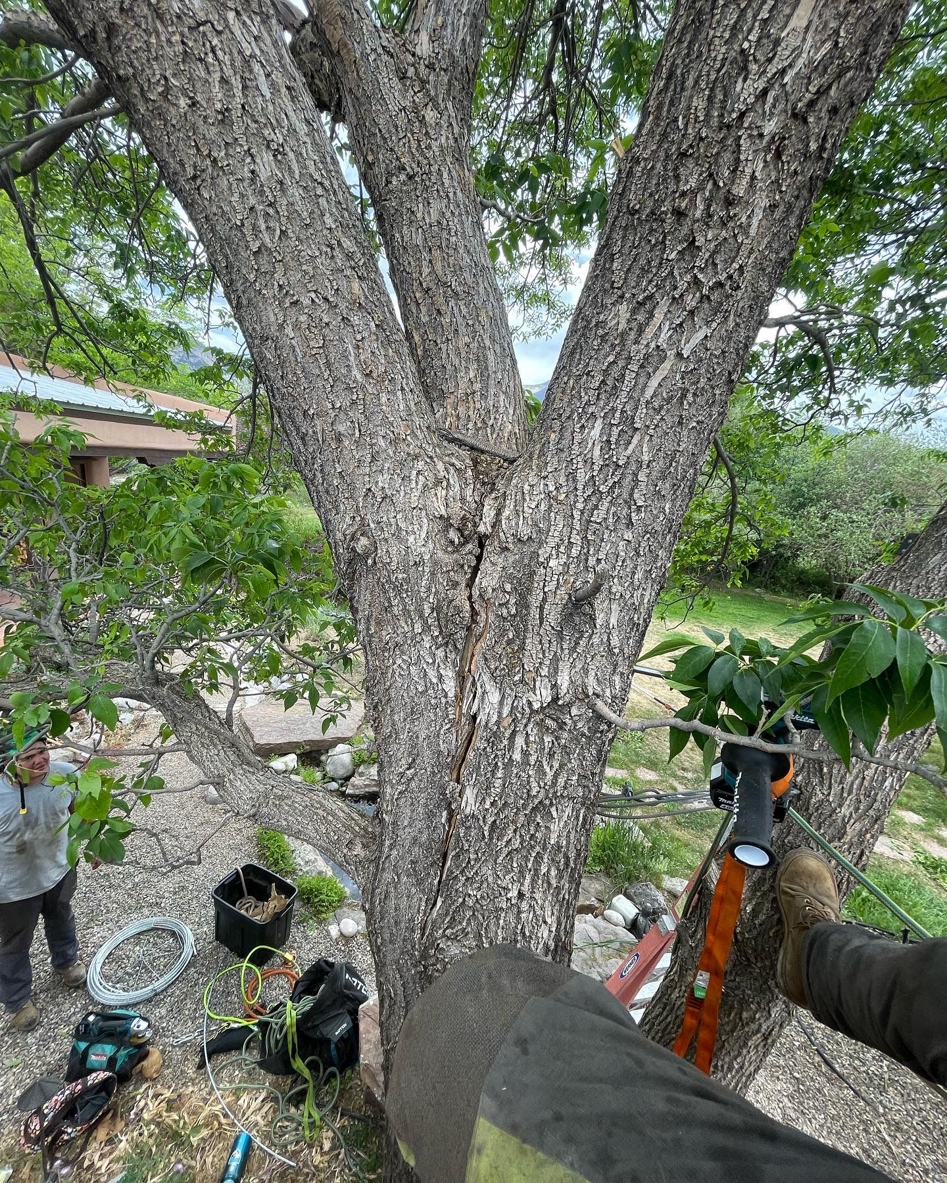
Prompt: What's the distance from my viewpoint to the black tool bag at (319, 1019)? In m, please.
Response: 1.846 m

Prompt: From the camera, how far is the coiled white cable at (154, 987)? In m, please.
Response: 2.118 m

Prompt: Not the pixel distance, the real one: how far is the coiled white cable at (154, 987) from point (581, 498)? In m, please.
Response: 2.300 m

